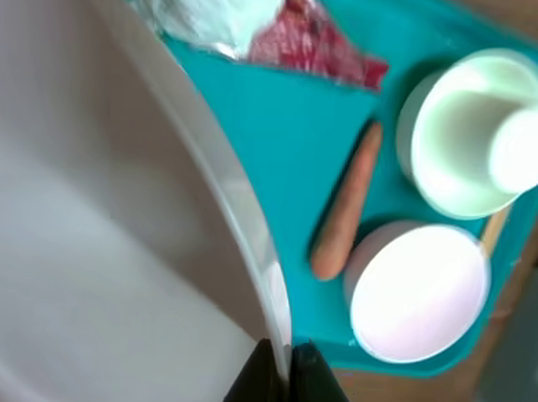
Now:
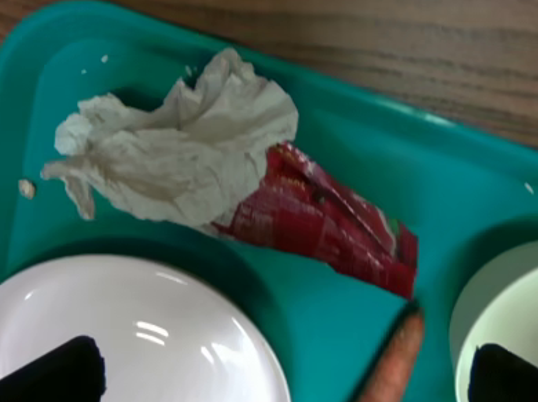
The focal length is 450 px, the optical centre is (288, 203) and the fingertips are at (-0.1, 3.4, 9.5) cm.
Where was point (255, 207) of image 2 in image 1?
[267, 40]
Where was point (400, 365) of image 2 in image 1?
[370, 158]
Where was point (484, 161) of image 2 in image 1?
[414, 12]
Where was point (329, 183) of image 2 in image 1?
[324, 16]
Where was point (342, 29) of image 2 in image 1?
out of view
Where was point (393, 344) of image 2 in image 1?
[363, 144]
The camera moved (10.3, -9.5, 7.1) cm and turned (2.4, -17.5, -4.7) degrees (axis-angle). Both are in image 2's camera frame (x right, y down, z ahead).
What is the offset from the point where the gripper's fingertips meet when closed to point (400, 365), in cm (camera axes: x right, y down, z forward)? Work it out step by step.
Match in image 1: (370, 158)
Lens distortion: small
Corrected for the turn = (370, 158) rotated by (-2.4, 17.5, 4.7) degrees = (528, 187)
Disparity in y = 187 − 365 = -178 px
Pixels from centre = 187 − 203 = -16 px
Depth = (focal length × move down − pixels from centre × move ahead) ÷ disparity = (450 × (-9.5) − (-16) × 7.1) ÷ (-178) = (-4275 − (-113.6)) ÷ (-178) = -4161.4 ÷ (-178) = 23.4 cm
Right of the camera = (x − centre x) × depth ÷ focal length = (400 − 288) × 23.4 ÷ 450 = 5.8 cm
Down from the camera = (y − centre y) × depth ÷ focal length = (365 − 203) × 23.4 ÷ 450 = 8.4 cm
Offset = (right, down, depth) − fingertips = (5.8, 8.4, 23.4) − (-0.1, 3.4, 9.5) = (5.9, 5.0, 13.9) cm
Between the fingers? no
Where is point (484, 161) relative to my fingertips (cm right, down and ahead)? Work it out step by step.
Match in image 1: (414, 12)
Lens distortion: small
Corrected for the turn = (414, 12) rotated by (-2.4, 17.5, 4.7) degrees = (595, 25)
Disparity in y = 25 − 161 = -136 px
Pixels from centre = 25 − 203 = -178 px
Depth = (focal length × move down − pixels from centre × move ahead) ÷ disparity = (450 × (-9.5) − (-178) × 7.1) ÷ (-136) = (-4275 − (-1263.8)) ÷ (-136) = -3011.2 ÷ (-136) = 22.1 cm
Right of the camera = (x − centre x) × depth ÷ focal length = (484 − 288) × 22.1 ÷ 450 = 9.6 cm
Down from the camera = (y − centre y) × depth ÷ focal length = (161 − 203) × 22.1 ÷ 450 = -2.1 cm
Offset = (right, down, depth) − fingertips = (9.6, -2.1, 22.1) − (-0.1, 3.4, 9.5) = (9.7, -5.5, 12.6) cm
Between the fingers? no
